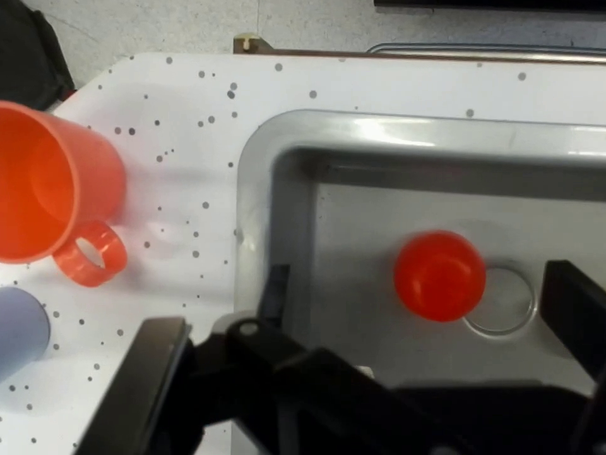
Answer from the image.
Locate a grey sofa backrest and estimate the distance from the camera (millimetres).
Not found
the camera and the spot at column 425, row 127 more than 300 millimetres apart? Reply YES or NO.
NO
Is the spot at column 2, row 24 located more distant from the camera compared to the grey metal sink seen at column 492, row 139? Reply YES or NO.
YES
